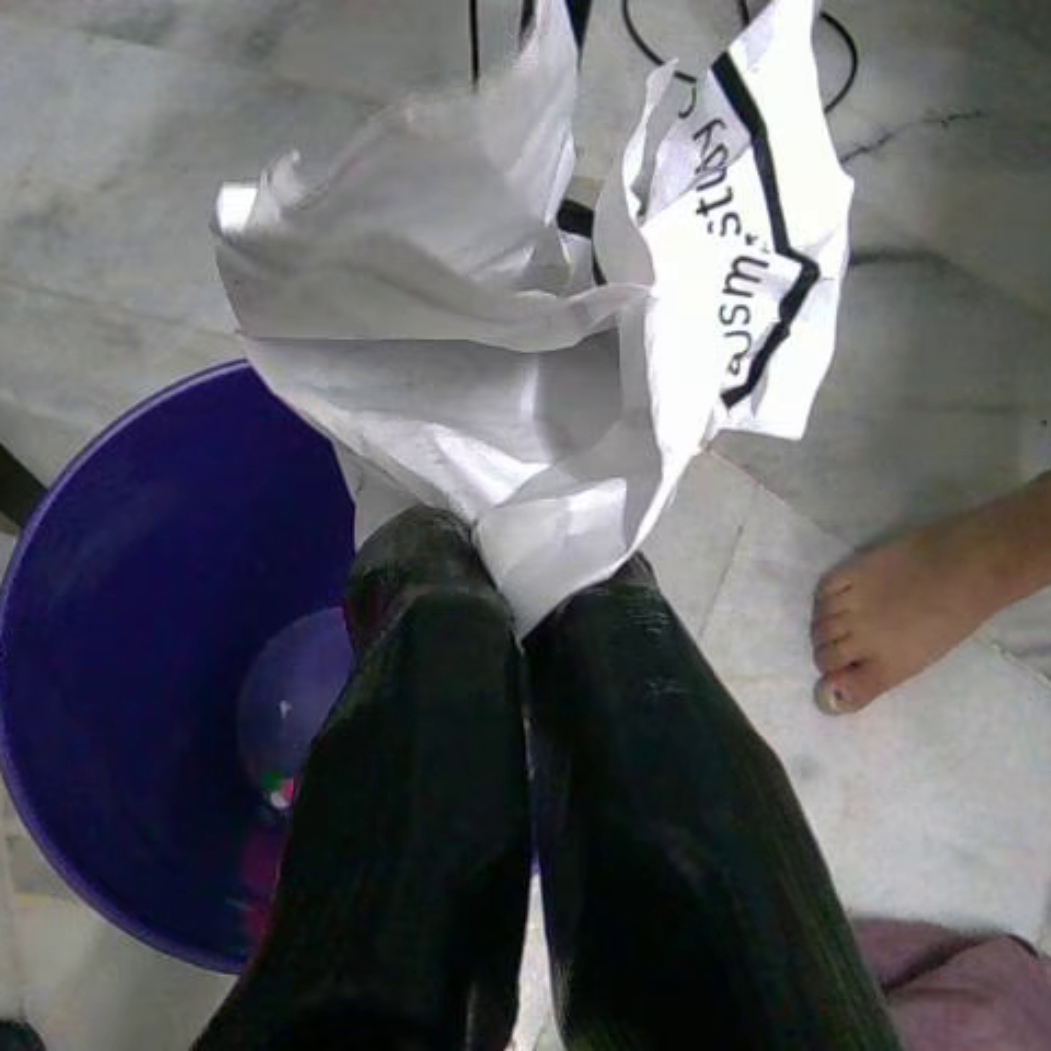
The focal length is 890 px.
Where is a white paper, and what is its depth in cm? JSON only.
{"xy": [417, 305], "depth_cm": 9.6}
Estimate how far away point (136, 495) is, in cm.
42.1
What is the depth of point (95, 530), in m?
0.41
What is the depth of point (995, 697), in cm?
67.6
